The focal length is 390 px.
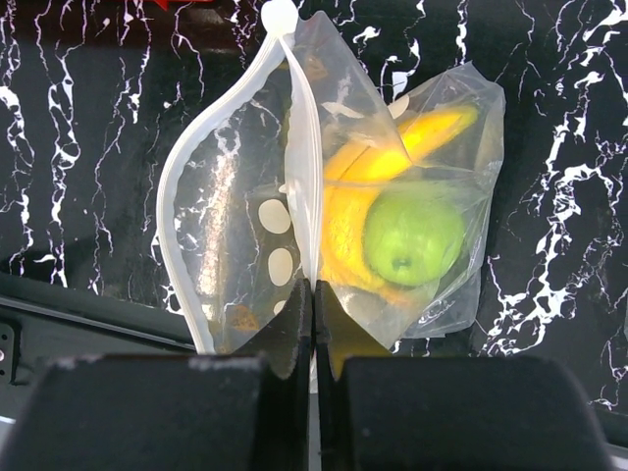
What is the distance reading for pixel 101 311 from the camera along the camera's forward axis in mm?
390

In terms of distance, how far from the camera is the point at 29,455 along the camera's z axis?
1.17 inches

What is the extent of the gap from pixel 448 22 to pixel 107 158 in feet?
1.085

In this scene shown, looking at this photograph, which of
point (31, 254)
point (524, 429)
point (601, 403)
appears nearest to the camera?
point (524, 429)

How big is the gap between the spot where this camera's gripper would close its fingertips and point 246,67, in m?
0.263

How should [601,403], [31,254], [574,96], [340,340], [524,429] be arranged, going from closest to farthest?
1. [524,429]
2. [340,340]
3. [574,96]
4. [601,403]
5. [31,254]

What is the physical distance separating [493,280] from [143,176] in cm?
33.9

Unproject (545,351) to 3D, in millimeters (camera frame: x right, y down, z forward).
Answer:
(212, 105, 356)

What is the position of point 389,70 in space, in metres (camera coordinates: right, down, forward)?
(0.061, -0.146, 0.330)

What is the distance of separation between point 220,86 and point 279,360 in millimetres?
323

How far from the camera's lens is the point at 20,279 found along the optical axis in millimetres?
391

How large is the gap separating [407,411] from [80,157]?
41.8 centimetres

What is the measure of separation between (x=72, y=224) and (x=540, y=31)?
0.459m

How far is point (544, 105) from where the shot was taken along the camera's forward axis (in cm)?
32.4

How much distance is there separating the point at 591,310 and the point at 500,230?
11.3cm

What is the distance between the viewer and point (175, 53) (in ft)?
1.124

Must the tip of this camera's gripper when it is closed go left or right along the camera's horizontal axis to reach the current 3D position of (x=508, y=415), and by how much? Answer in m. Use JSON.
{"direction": "right", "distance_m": 0.018}

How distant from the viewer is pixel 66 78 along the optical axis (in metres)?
0.354

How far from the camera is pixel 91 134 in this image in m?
0.360

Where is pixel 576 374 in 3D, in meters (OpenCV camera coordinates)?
(0.243, 0.126, 0.356)

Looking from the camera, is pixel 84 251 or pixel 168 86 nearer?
pixel 168 86

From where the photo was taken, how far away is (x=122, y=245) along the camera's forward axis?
14.77 inches

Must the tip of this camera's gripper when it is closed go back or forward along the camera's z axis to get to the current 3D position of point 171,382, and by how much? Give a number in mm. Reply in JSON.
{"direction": "back", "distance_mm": 116}

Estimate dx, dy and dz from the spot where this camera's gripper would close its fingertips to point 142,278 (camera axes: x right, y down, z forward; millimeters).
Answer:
(-171, 19, 229)

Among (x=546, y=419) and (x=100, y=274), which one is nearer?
(x=546, y=419)

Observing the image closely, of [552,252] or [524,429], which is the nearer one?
[524,429]

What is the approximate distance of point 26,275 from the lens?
0.389 meters
